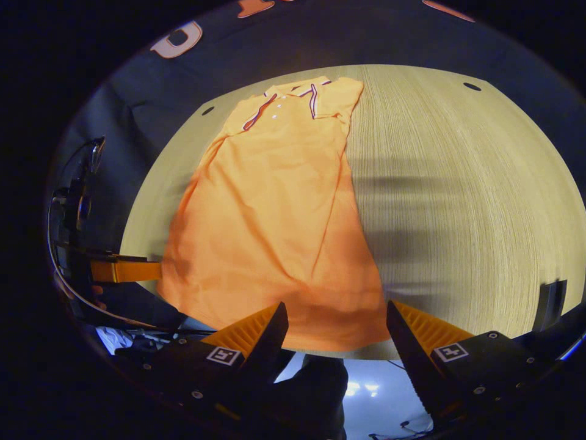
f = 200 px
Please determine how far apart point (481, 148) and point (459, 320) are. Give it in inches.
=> approx. 10.4 in
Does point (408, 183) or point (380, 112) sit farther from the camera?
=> point (380, 112)
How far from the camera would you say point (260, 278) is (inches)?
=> approx. 7.9 in
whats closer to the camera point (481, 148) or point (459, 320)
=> point (459, 320)
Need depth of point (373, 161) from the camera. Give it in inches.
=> approx. 8.6 in
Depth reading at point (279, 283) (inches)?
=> approx. 7.5 in
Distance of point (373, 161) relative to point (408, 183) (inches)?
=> approx. 2.2 in
